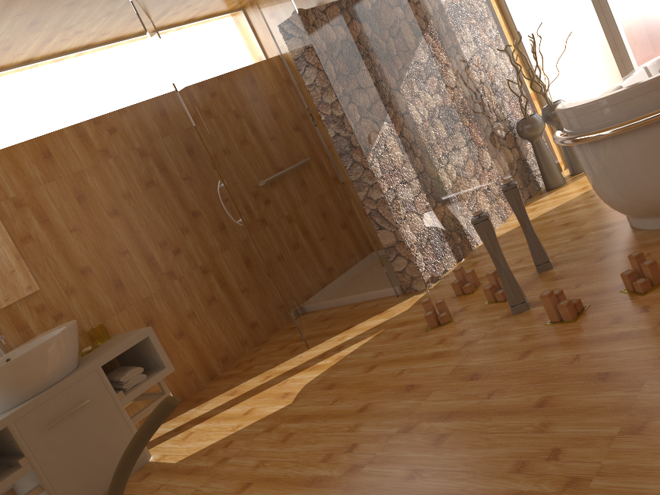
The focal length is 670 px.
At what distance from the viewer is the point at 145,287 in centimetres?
407

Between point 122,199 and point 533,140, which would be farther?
point 533,140

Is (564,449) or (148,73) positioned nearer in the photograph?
(564,449)

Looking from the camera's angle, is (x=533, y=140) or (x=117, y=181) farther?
(x=533, y=140)

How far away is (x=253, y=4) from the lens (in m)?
5.12

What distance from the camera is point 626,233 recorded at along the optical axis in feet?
10.6

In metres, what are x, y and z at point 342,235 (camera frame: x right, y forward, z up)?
(0.10, 5.23, 0.09)

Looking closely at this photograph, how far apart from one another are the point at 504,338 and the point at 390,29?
2.20 meters

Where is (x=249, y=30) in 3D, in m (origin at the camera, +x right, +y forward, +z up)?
(-0.62, 5.20, 1.68)

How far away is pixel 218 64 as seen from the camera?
4948 mm

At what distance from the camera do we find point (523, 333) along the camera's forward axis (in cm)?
271

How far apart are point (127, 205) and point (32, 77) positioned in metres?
0.93

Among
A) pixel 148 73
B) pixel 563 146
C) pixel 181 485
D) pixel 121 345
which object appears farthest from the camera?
pixel 563 146

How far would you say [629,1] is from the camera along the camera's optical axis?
4.51m

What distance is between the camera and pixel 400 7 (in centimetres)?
421

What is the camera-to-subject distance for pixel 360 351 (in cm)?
343

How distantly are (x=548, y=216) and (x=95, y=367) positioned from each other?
2.75 meters

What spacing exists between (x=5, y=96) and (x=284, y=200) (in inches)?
75.5

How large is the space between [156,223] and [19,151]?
87cm

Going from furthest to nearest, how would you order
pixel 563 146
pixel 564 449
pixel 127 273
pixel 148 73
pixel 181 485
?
pixel 563 146 → pixel 148 73 → pixel 127 273 → pixel 181 485 → pixel 564 449

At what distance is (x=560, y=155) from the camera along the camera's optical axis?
5.21m

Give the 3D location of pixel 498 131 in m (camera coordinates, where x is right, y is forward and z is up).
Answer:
(1.18, 4.68, 0.81)

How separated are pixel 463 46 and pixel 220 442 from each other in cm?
307
